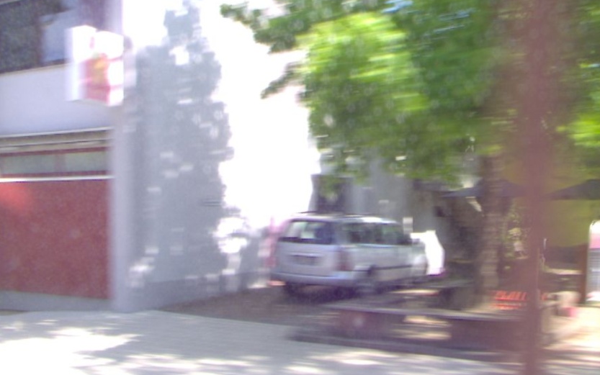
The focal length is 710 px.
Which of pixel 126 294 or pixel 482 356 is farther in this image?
pixel 126 294

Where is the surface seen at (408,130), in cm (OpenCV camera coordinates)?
(50, -25, 325)

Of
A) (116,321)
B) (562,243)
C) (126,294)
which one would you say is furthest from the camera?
(126,294)

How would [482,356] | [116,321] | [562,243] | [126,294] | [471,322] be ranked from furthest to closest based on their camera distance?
[126,294] → [116,321] → [471,322] → [482,356] → [562,243]

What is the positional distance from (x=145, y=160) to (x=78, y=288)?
2364mm

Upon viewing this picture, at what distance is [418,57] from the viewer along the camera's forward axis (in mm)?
3249

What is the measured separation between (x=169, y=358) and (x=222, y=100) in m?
6.96

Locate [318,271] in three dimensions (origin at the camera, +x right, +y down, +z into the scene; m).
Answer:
(0.33, 1.39, 11.97)

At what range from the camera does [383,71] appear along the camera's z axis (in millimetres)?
3334

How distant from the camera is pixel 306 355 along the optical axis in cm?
773

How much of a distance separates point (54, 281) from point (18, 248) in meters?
1.12

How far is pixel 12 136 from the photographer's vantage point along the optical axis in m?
12.6

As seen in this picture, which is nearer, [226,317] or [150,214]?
[226,317]

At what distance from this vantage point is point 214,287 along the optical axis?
1359 cm

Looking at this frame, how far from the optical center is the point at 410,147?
3.24 meters

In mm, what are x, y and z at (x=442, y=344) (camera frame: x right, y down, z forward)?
(693, 731, 3347)

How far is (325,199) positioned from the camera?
683 inches

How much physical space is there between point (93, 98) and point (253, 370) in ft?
19.8

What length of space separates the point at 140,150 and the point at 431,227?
952 centimetres

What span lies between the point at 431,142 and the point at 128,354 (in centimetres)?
607

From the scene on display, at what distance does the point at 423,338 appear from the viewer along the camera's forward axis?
3.20 metres

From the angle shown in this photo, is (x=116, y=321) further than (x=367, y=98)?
Yes

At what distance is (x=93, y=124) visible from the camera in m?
11.6
